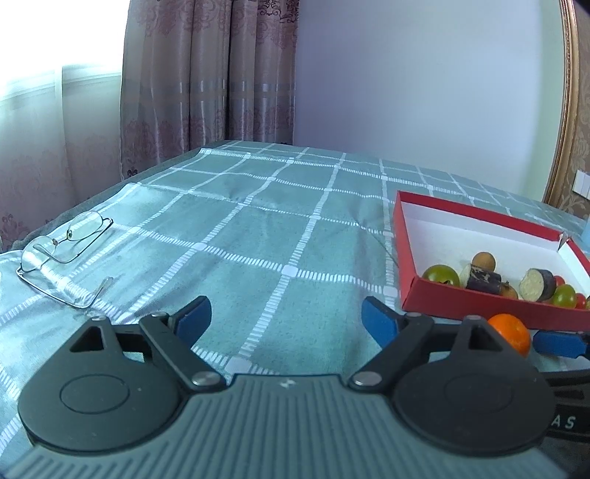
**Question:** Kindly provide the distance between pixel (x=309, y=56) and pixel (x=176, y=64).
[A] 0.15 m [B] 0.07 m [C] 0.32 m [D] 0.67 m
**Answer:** D

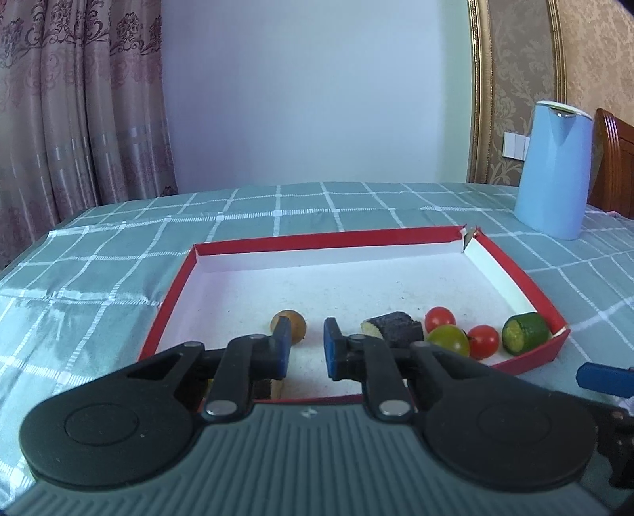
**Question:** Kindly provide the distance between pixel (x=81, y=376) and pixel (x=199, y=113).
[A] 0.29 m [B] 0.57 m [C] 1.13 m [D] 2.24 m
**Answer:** C

